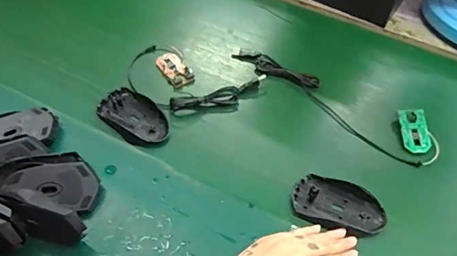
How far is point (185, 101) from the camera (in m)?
0.635
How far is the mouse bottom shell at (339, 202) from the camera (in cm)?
53.5
